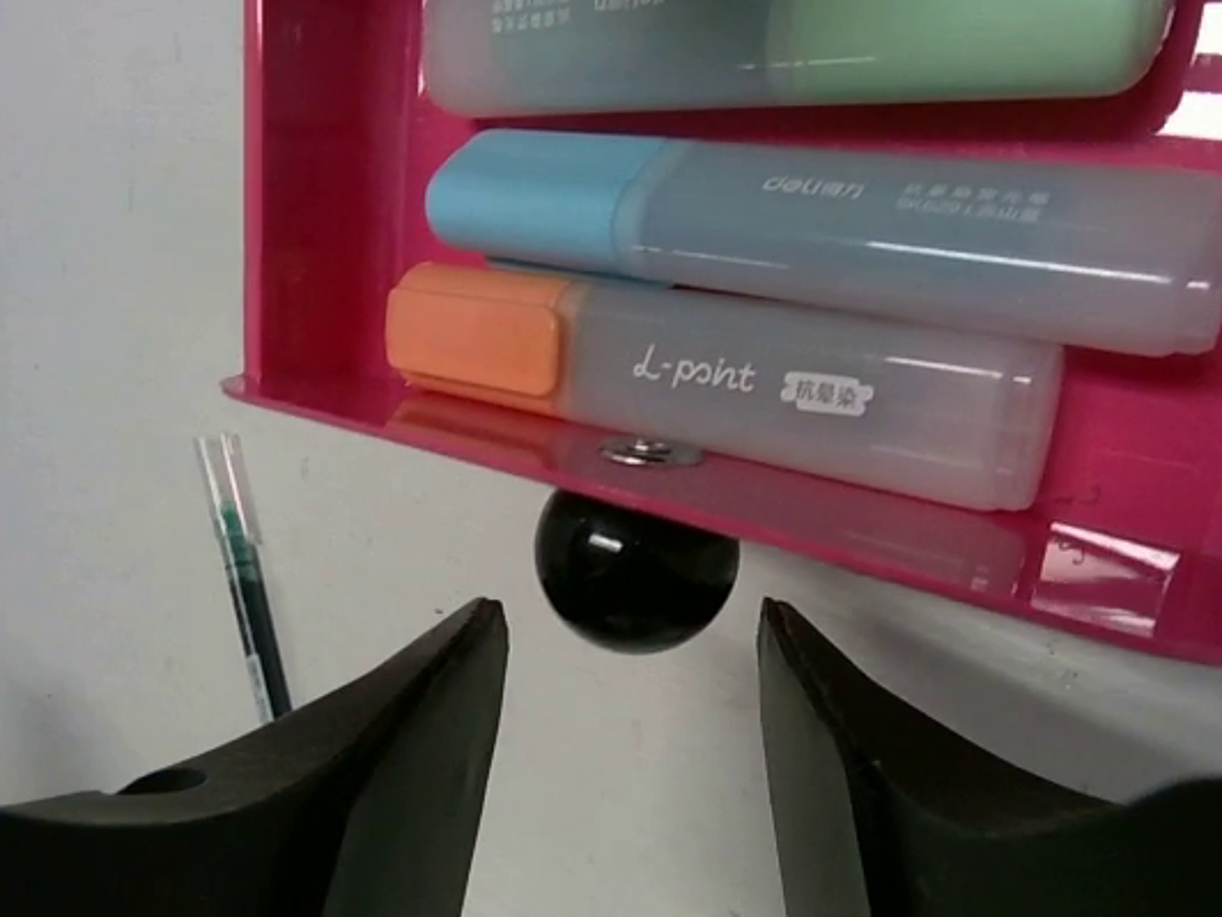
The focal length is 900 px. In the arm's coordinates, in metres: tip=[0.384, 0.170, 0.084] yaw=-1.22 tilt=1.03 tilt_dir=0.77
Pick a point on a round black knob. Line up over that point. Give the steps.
Round black knob: pixel (635, 580)
Spot straight below the gripper: (631, 623)
Offset right in the picture ≈ 0.014 m
Offset up in the picture ≈ 0.009 m
Picture right, in the arm's axes = (cos(yaw), sin(yaw)) = (cos(-1.22), sin(-1.22)) = (0.344, -0.939)
Picture up, in the arm's axes = (-sin(yaw), cos(yaw)) = (0.939, 0.344)
Move = offset right × picture right + offset up × picture up = 0.014 × (0.344, -0.939) + 0.009 × (0.939, 0.344) = (0.013, -0.010) m
Target = tip + move = (0.384, 0.170) + (0.013, -0.010) = (0.397, 0.160) m
Length of the move = √(0.013² + (-0.010)²) = 0.016 m
Already lined up (within 0.02 m)? 0.016 < 0.02, so yes
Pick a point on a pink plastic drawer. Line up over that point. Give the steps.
Pink plastic drawer: pixel (1207, 522)
Spot straight below the gripper: (631, 623)
Offset right in the picture ≈ 0.082 m
Offset up in the picture ≈ 0.017 m
Picture right, in the arm's axes = (cos(yaw), sin(yaw)) = (cos(-1.22), sin(-1.22)) = (0.344, -0.939)
Picture up, in the arm's axes = (-sin(yaw), cos(yaw)) = (0.939, 0.344)
Move = offset right × picture right + offset up × picture up = 0.082 × (0.344, -0.939) + 0.017 × (0.939, 0.344) = (0.044, -0.071) m
Target = tip + move = (0.384, 0.170) + (0.044, -0.071) = (0.428, 0.099) m
Length of the move = √(0.044² + (-0.071)²) = 0.084 m
Already lined up (within 0.02 m)? 0.084 ≥ 0.02, so no
